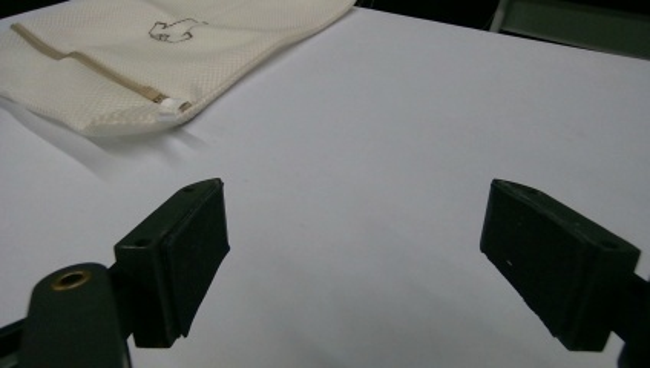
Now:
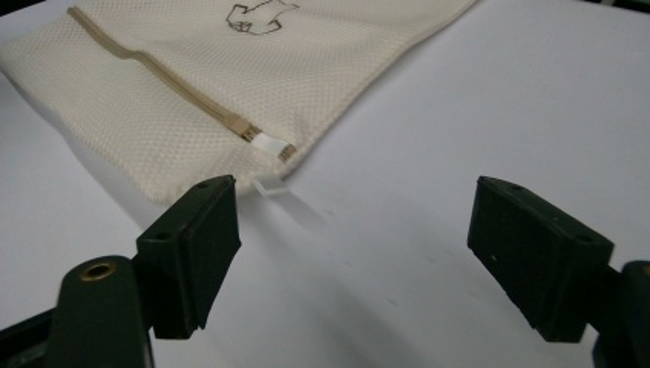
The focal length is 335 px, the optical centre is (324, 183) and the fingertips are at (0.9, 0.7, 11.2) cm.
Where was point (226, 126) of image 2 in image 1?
[141, 95]
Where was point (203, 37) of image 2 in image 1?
[128, 43]
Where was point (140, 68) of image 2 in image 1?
[75, 63]
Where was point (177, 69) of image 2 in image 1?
[105, 63]
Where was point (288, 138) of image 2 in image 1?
[186, 98]
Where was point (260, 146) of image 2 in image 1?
[166, 105]
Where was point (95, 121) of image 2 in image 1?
[37, 96]
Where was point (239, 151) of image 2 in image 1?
[149, 106]
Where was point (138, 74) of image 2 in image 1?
[73, 66]
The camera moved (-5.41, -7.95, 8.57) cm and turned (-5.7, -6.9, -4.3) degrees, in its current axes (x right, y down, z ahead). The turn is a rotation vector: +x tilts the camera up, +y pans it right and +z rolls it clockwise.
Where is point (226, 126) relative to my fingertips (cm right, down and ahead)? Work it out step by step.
Match in image 1: (141, 95)
Lens distortion: small
With the camera's turn undone = (141, 95) rotated by (5.7, 6.9, 4.3) degrees = (193, 52)
Parallax in y = 52 - 126 = -74 px
Pixels from centre = 52 - 183 = -131 px
Depth = (focal length * move down - pixels from centre * move ahead) / parallax = (335 * (-7.95) - (-131) * 8.57) / (-74) = (-2663.25 - (-1122.67)) / (-74) = -1540.58 / (-74) = 20.8 cm
Right of the camera = (x - centre x) * depth / focal length = (226 - 324) * 20.8 / 335 = -6.1 cm
Down from the camera = (y - centre y) * depth / focal length = (126 - 183) * 20.8 / 335 = -3.5 cm
From the fingertips = (right, down, depth) - fingertips = (-6.1, -3.5, 20.8) - (0.9, 0.7, 11.2) = (-7.0, -4.2, 9.6) cm
Would the fingertips close on that exact spot? no
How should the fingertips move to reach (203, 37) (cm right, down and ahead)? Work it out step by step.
Match in image 1: (128, 43)
Lens distortion: small
With the camera's turn undone = (128, 43) rotated by (5.7, 6.9, 4.3) degrees = (183, -1)
Parallax in y = -1 - 37 = -38 px
Pixels from centre = -1 - 183 = -184 px
Depth = (focal length * move down - pixels from centre * move ahead) / parallax = (335 * (-7.95) - (-184) * 8.57) / (-38) = (-2663.25 - (-1576.88)) / (-38) = -1086.37 / (-38) = 28.6 cm
Right of the camera ≈ -10.5 cm
Down from the camera ≈ -12.6 cm
From the fingertips = (right, down, depth) - fingertips = (-10.5, -12.6, 28.6) - (0.9, 0.7, 11.2) = (-11.4, -13.3, 17.4) cm
Would the fingertips close on that exact spot? no
